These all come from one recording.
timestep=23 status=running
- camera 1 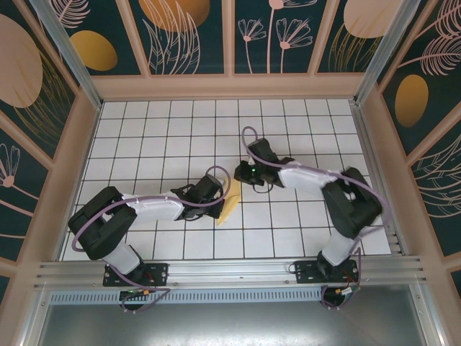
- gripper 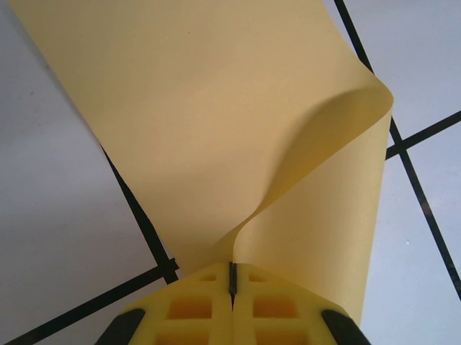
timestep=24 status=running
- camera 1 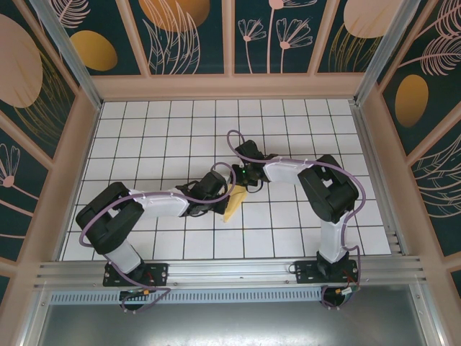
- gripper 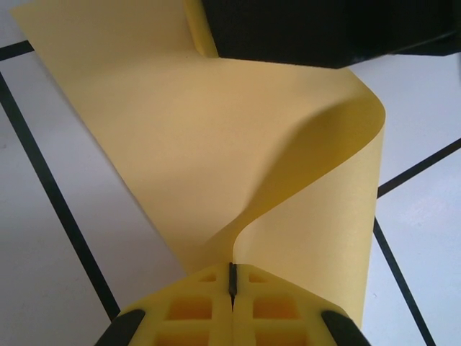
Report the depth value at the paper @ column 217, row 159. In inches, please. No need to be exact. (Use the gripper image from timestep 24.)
approx. 4in

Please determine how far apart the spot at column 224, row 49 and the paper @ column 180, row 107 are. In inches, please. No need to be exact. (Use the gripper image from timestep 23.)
approx. 1in

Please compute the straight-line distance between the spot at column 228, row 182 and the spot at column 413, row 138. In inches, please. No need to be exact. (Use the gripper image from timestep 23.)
approx. 3in

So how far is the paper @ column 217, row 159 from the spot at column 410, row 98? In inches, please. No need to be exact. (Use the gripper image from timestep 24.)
approx. 4in

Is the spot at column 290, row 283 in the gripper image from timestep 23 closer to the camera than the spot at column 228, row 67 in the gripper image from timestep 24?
yep

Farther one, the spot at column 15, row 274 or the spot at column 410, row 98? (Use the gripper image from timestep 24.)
the spot at column 410, row 98

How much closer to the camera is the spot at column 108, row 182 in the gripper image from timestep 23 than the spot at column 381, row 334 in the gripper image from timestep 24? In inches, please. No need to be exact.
1in

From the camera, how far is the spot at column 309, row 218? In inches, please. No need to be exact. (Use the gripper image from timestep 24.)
approx. 4in

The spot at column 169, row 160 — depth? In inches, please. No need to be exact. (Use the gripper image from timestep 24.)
approx. 4in

